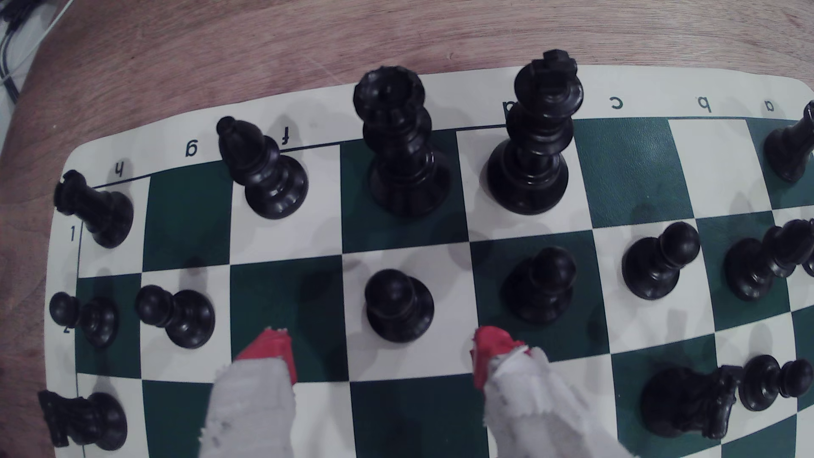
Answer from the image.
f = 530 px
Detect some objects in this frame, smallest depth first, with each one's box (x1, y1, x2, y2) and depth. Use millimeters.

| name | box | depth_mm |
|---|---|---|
| black chess pawn | [640, 366, 743, 440] | 116 |
| black chess pawn | [364, 269, 434, 343] | 120 |
| black chess pawn | [739, 355, 814, 411] | 120 |
| black chess pawn | [501, 247, 577, 324] | 121 |
| green white chessboard | [44, 66, 814, 458] | 122 |
| black chess pawn | [38, 390, 127, 451] | 127 |
| black chess pawn | [724, 220, 814, 301] | 131 |
| black chess pawn | [622, 222, 700, 300] | 133 |
| black chess pawn | [135, 285, 215, 349] | 138 |
| black chess pawn | [764, 101, 814, 183] | 139 |
| black chess pawn | [487, 50, 583, 215] | 139 |
| black chess pawn | [353, 67, 451, 217] | 141 |
| black chess pawn | [49, 292, 119, 349] | 142 |
| black chess pawn | [216, 116, 309, 219] | 148 |
| black chess pawn | [54, 170, 134, 249] | 149 |

